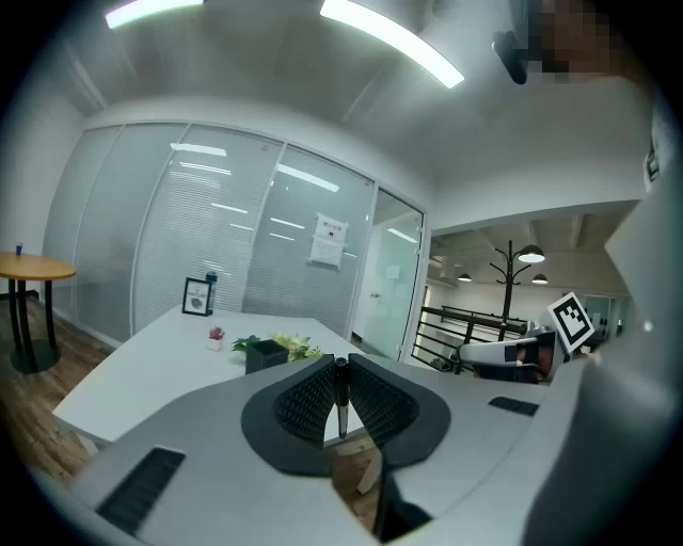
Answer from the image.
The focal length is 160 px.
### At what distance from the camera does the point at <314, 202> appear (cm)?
152.4 centimeters.

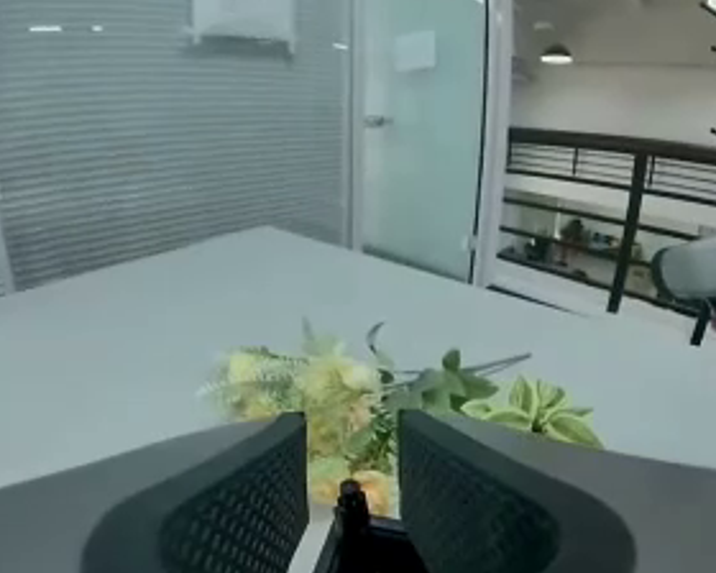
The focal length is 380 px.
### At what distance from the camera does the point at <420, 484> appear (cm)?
10.8 centimeters.

